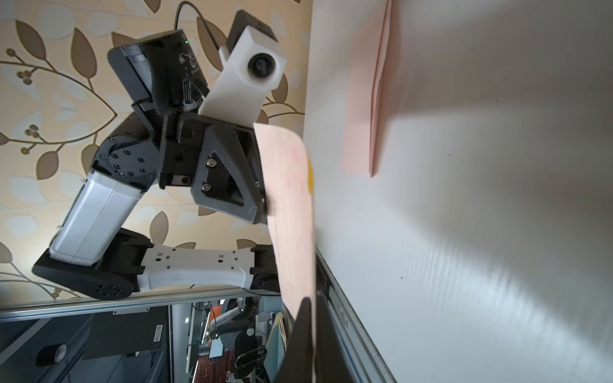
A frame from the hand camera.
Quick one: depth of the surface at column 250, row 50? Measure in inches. ~6.6 inches
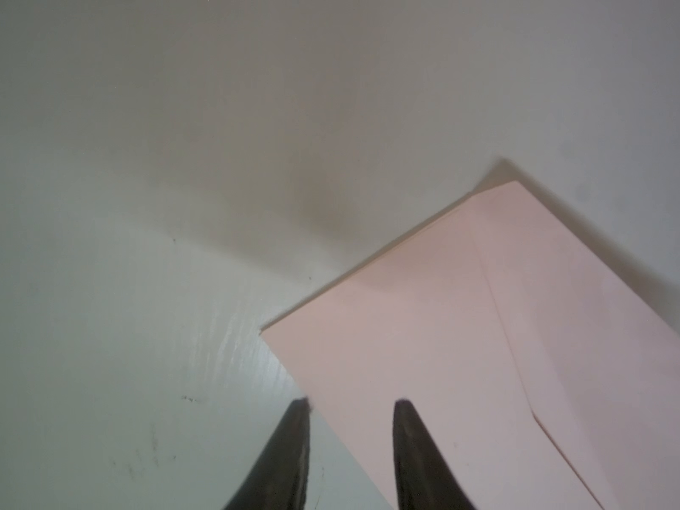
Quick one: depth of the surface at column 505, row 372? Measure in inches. ~5.5 inches
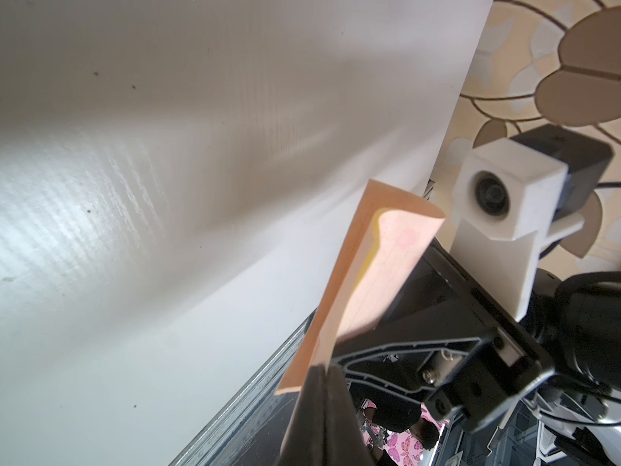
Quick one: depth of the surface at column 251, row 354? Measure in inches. ~10.4 inches
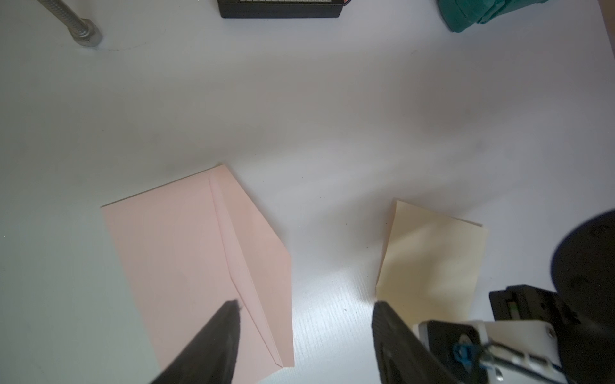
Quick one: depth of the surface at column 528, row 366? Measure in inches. ~5.4 inches
